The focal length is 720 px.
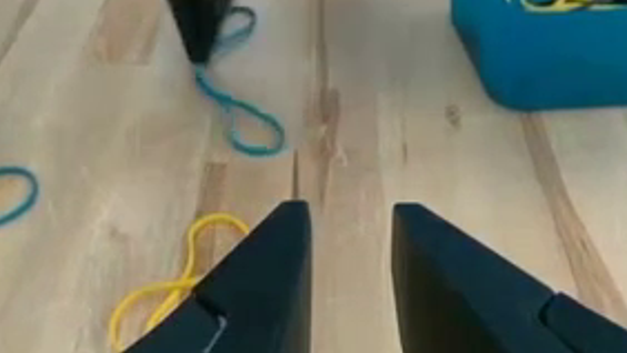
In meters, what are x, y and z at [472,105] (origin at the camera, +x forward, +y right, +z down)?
(0.396, 0.086, -0.039)

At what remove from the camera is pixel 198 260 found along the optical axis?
1.033ft

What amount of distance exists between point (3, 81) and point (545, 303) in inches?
15.33

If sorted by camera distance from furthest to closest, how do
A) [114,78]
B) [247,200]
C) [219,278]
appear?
1. [114,78]
2. [247,200]
3. [219,278]

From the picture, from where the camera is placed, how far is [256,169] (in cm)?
35.6

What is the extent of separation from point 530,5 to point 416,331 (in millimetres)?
393

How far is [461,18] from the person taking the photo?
433 millimetres

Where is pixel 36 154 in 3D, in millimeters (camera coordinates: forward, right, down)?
(360, -139, -11)

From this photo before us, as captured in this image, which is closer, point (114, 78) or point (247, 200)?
point (247, 200)

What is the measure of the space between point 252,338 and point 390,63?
14.48 inches

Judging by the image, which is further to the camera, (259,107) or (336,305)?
(259,107)

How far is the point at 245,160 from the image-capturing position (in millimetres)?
361

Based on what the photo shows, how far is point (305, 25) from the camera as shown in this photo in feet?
1.48

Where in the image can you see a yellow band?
(178, 285)

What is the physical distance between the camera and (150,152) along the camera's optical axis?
0.36 meters

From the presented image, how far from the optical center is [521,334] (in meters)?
0.07

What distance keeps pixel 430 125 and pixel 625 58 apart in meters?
0.10

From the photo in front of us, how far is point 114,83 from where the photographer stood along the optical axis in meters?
0.40
